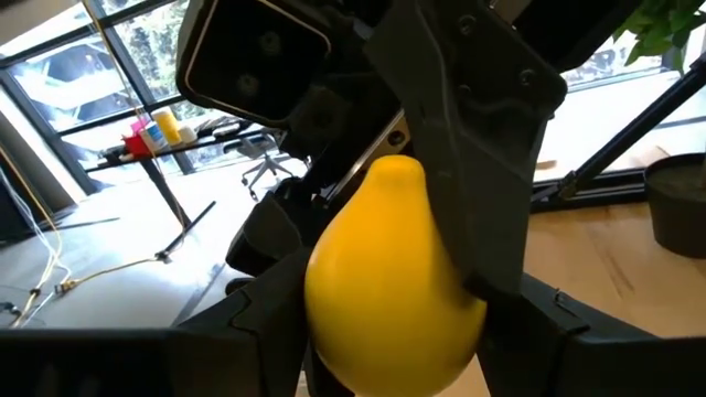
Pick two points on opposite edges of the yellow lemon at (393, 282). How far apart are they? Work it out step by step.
True span: about 3.5 cm
Edge pixels: (309, 322), (448, 257)
Apparent span = sqrt((448 - 309)^2 + (322 - 257)^2) = 153 px
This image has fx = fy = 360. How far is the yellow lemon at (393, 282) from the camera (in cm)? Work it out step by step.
Depth = focal length * true span / apparent span = 360 * 3.5 / 153 = 8.2 cm
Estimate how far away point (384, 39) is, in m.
0.096
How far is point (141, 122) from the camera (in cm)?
211.6
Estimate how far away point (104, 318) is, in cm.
214.8
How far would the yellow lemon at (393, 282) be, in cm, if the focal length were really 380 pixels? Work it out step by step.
Depth = focal length * true span / apparent span = 380 * 3.5 / 153 = 8.7 cm
